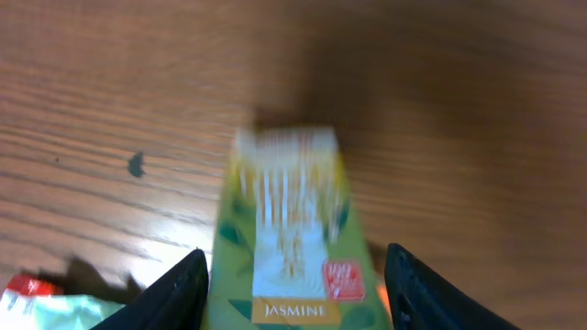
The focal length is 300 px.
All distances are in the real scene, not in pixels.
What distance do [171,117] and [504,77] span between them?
0.216 meters

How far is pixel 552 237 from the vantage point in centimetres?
21.0

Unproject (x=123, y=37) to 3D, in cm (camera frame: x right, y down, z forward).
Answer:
(-9.9, -7.5, 17.5)

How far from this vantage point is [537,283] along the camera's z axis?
21.4cm

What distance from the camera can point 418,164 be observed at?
7.75 inches

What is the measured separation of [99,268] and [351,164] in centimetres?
17.7

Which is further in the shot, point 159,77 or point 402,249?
point 159,77

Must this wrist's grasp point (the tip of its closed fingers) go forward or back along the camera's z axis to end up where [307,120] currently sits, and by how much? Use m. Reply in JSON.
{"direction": "forward", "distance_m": 0.094}

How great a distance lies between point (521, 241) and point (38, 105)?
32.9cm

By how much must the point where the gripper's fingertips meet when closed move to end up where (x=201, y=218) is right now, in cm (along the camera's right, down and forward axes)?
(-5.7, 0.1, 9.7)

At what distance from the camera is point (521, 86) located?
19.5cm

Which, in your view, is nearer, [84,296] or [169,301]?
[169,301]

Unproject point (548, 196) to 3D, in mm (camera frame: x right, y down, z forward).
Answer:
(181, 23, 206)

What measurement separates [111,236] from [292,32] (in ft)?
0.564

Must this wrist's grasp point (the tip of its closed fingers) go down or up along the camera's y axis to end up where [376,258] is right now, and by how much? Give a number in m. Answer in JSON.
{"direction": "down", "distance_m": 0.031}

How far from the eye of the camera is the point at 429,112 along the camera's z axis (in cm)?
19.3

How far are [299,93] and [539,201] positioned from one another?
0.604 ft

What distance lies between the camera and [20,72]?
174 millimetres

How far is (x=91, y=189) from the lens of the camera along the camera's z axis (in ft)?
0.605

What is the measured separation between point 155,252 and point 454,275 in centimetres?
20.5

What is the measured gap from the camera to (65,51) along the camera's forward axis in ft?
0.570

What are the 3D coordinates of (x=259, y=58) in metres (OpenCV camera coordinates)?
(-0.019, -0.064, 0.182)

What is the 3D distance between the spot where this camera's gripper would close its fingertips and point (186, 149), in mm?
120

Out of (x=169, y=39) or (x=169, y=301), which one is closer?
(x=169, y=301)

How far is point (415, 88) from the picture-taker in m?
0.191
